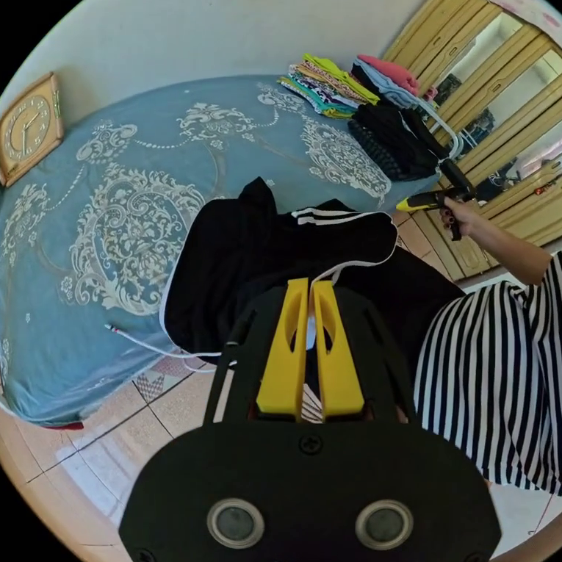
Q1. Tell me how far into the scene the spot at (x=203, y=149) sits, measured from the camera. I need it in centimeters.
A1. 54.4

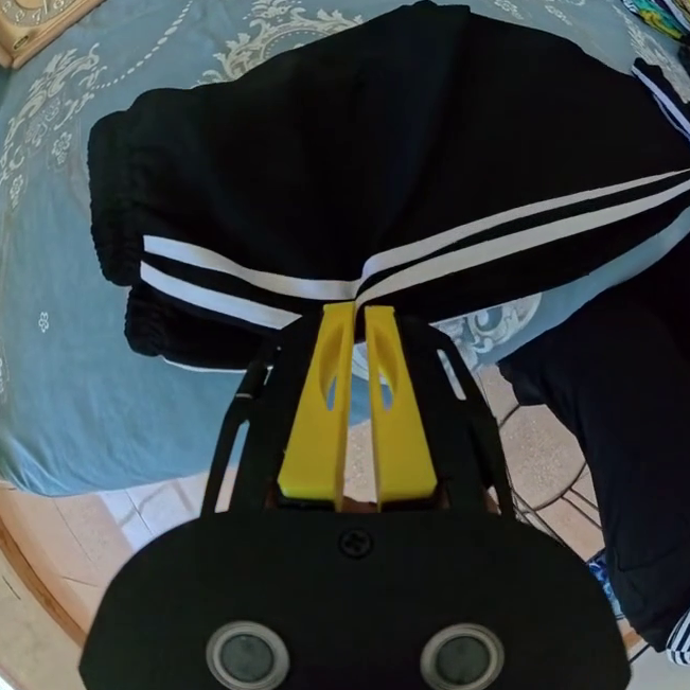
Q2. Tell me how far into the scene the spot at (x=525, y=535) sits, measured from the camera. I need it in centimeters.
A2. 4.7

